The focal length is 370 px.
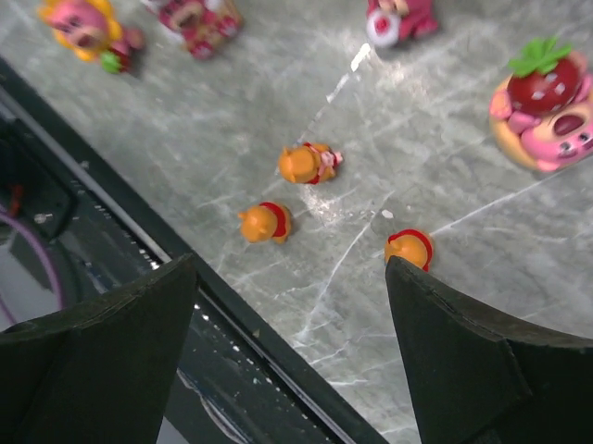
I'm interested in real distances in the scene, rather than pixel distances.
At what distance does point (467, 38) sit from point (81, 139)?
1.123 ft

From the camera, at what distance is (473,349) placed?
2.90 inches

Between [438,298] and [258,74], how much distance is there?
23.4 centimetres

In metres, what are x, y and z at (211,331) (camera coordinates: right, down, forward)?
(-0.081, 0.099, 0.322)

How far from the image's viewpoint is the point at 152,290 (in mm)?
107

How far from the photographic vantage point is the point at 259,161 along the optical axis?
0.286 meters

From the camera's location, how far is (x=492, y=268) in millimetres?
238

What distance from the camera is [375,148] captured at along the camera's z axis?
25.4 centimetres

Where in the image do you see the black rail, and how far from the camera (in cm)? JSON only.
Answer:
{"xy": [242, 324], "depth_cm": 31.8}

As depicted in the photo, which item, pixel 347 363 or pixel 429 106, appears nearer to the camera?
pixel 429 106

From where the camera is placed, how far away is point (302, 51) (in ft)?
0.863

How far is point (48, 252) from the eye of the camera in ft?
1.187

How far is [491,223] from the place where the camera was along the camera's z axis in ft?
0.772

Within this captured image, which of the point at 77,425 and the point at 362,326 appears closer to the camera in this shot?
the point at 77,425

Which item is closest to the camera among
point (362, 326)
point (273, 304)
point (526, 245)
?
point (526, 245)

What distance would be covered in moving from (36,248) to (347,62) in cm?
34.3

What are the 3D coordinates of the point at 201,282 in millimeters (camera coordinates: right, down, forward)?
(-92, 57, 330)

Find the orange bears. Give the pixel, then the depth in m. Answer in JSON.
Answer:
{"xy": [264, 223], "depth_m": 0.243}

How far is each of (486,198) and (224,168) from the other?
0.642ft
